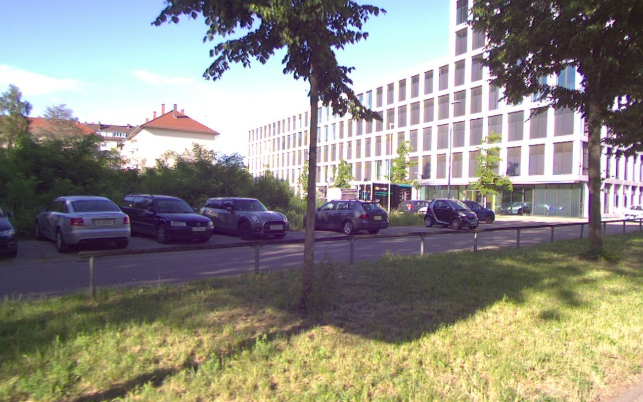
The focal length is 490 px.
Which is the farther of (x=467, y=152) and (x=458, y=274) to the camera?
(x=467, y=152)

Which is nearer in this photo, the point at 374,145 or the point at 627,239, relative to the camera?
the point at 627,239

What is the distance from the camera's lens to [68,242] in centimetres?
1282

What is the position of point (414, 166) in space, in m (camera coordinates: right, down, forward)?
(12.08, -4.37, 64.48)

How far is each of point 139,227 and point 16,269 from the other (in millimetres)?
5990

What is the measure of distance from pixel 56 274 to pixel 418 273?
7.15 metres

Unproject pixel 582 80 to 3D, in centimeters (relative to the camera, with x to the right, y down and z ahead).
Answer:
(694, -307, 1345)

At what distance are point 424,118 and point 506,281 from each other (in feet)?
186

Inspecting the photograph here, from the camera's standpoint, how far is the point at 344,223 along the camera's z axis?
69.7 ft

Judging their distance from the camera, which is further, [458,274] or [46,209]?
[46,209]

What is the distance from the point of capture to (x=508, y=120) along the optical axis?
5103 centimetres

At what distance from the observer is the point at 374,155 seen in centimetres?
7255

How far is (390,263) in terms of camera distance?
9.90 metres

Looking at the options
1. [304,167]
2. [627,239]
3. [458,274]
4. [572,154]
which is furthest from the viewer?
[304,167]

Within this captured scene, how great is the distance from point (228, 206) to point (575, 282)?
1216cm

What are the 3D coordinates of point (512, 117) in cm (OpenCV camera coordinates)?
(1942, -817, 5110)

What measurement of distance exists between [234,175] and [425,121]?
1430 inches

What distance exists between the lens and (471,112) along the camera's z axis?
189ft

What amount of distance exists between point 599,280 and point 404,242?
29.9 ft

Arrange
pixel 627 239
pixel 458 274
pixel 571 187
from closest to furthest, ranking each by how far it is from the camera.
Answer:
pixel 458 274, pixel 627 239, pixel 571 187

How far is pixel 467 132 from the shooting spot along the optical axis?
2201 inches

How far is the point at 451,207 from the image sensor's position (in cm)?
2617

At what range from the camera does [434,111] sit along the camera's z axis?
60.7 meters
